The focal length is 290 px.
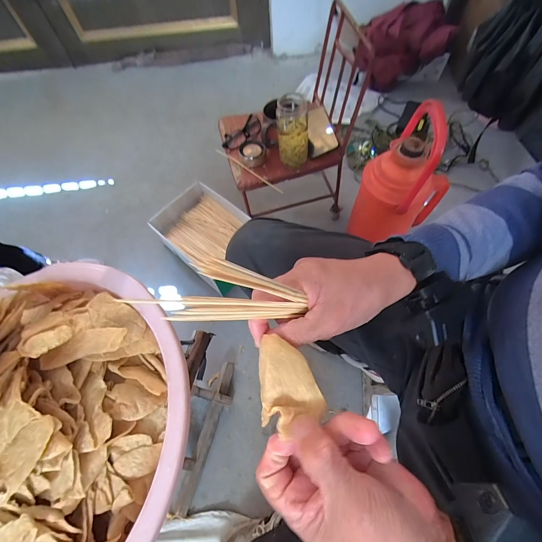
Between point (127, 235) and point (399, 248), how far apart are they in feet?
2.817

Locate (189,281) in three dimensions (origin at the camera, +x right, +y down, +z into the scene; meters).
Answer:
(-0.236, 0.031, 0.848)

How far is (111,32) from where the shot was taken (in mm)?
1118

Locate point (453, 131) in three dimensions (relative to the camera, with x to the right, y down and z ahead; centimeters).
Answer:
(70.4, -53.7, 112.7)

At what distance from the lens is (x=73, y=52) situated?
1171mm

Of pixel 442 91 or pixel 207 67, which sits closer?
pixel 207 67

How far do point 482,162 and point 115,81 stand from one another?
4.687 ft

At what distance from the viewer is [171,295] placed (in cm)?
83.4

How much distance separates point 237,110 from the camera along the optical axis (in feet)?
4.256

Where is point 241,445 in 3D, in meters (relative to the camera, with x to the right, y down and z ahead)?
(-0.068, 0.397, 0.667)

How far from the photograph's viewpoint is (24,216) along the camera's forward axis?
0.956 m

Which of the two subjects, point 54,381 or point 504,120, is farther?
point 504,120

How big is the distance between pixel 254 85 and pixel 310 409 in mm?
1396

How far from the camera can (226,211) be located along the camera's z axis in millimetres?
861

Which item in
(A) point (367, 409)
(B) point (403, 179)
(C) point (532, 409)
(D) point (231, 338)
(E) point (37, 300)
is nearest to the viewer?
(C) point (532, 409)

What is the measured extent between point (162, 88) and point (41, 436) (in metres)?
1.223

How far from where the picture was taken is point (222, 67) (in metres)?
1.159

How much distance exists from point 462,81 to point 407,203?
54.1 cm

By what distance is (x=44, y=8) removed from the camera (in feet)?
3.441

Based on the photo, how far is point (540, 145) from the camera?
71.8cm

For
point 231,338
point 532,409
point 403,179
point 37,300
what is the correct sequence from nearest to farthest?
point 532,409 < point 37,300 < point 403,179 < point 231,338

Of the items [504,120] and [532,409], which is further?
[504,120]

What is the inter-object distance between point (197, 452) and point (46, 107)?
4.682 feet
